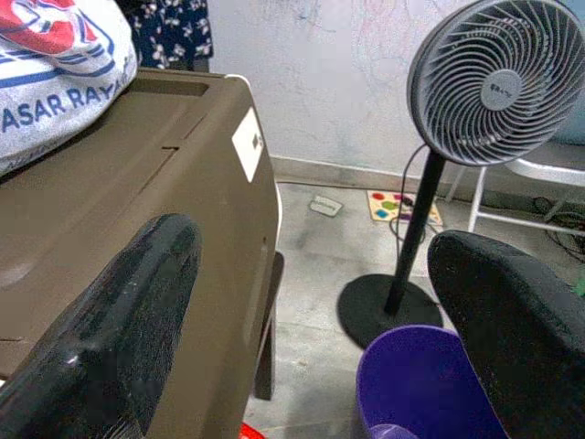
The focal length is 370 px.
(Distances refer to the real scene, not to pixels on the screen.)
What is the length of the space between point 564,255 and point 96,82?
152.8 centimetres

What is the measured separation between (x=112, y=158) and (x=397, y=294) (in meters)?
0.836

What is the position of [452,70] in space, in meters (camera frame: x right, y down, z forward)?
(0.245, -0.236, 0.575)

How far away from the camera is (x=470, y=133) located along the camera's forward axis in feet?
2.034

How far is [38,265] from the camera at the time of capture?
0.623 ft

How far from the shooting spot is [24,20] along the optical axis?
24.7 cm

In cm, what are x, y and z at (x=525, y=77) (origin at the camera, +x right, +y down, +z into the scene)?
(35.9, -22.5, 57.3)

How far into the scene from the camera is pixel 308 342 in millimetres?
959

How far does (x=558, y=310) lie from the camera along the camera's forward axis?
0.062m

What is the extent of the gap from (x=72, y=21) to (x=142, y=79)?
0.137 meters

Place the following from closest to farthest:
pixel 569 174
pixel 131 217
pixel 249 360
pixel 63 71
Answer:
pixel 131 217 → pixel 63 71 → pixel 249 360 → pixel 569 174

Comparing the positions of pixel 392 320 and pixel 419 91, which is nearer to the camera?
pixel 419 91

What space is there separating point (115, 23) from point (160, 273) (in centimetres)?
37.3

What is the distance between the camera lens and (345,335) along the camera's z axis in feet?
3.224

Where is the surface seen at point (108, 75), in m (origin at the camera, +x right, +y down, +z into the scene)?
(-0.156, -0.122, 0.309)

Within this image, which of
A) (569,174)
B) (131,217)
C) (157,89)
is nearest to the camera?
(131,217)

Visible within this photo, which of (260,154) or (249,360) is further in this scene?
(260,154)

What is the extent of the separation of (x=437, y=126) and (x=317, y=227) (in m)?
0.742

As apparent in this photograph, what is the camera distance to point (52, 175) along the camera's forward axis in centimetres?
27.1

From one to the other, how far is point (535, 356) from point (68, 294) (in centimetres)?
17.7

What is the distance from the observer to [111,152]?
0.991ft

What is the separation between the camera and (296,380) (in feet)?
2.889

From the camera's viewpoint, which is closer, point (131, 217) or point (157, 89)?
point (131, 217)
